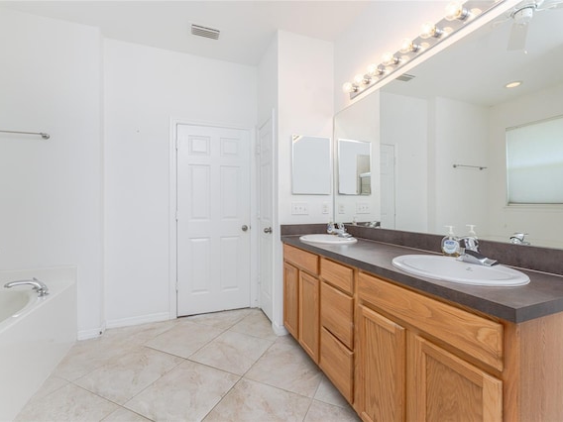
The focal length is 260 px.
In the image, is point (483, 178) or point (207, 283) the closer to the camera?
point (483, 178)

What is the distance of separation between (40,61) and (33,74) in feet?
0.40

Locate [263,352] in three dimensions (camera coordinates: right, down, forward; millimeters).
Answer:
(-135, 1076, 2017)

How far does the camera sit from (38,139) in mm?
2205

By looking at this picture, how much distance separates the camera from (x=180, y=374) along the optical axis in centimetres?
177

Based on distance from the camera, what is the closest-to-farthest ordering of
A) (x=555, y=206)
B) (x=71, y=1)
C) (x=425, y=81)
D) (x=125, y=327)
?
(x=555, y=206) → (x=425, y=81) → (x=71, y=1) → (x=125, y=327)

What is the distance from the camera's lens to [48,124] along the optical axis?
2228 millimetres

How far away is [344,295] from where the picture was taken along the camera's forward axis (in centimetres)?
137

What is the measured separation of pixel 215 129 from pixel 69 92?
3.93ft

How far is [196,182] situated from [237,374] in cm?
177

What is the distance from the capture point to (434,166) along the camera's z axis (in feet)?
4.94

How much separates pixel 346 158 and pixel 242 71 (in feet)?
5.03

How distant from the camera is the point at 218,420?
1.38 metres

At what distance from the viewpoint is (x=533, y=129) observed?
1049 mm

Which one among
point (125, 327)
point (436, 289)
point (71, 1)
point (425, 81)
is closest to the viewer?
point (436, 289)

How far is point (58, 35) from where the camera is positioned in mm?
2252

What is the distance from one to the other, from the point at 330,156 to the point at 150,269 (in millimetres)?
2042

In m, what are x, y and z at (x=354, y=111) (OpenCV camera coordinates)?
(0.61, -0.82, 2.16)

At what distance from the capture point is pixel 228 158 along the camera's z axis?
9.20 feet

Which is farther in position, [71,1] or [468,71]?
[71,1]

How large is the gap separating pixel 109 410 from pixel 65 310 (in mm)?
1028

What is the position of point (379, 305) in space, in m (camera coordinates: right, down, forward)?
(0.42, 0.41, 1.12)

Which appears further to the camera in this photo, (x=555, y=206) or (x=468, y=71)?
(x=468, y=71)
